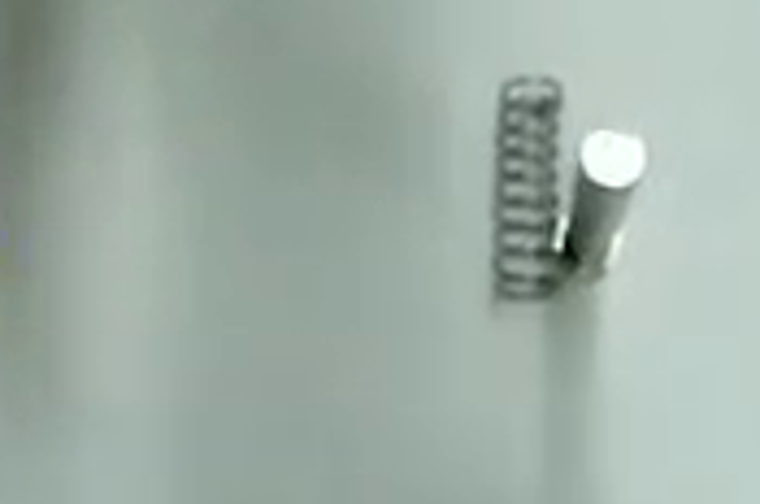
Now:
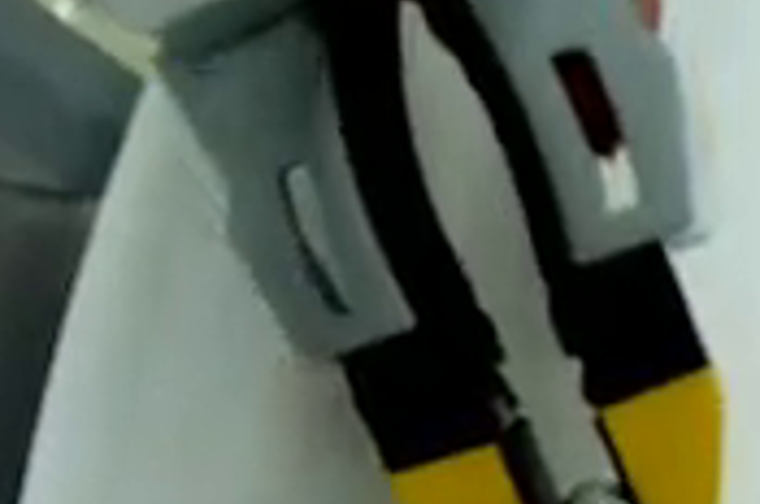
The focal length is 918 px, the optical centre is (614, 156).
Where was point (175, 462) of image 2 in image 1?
out of view
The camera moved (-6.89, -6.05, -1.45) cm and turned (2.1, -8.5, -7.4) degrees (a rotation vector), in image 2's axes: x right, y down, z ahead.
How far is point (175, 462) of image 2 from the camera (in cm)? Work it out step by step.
Same point in image 1: out of view, so can't triangulate
Depth ≈ 22.2 cm
